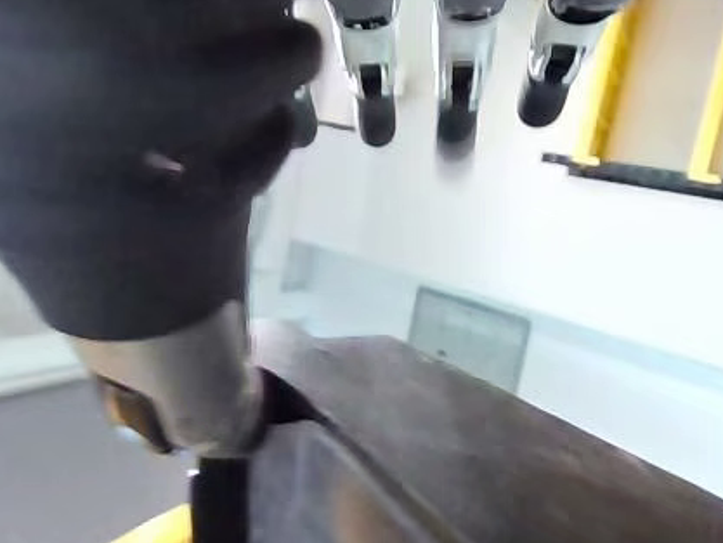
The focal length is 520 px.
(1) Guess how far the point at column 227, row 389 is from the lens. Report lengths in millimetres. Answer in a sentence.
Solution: The camera is separated from the point at column 227, row 389 by 96 millimetres.
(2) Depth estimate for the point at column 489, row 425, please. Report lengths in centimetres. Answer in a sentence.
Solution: The point at column 489, row 425 is at a depth of 11.9 centimetres.
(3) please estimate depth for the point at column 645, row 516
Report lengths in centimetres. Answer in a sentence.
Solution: The range from the camera to the point at column 645, row 516 is 9.9 centimetres.
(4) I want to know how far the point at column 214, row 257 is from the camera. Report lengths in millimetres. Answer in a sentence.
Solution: Along the camera's viewing axis, the point at column 214, row 257 is 72 millimetres out.
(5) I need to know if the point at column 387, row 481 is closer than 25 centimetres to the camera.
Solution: Yes.
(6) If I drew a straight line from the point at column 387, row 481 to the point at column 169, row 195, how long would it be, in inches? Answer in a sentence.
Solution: Measured in 3D, the distance from the point at column 387, row 481 to the point at column 169, row 195 is 2.7 inches.
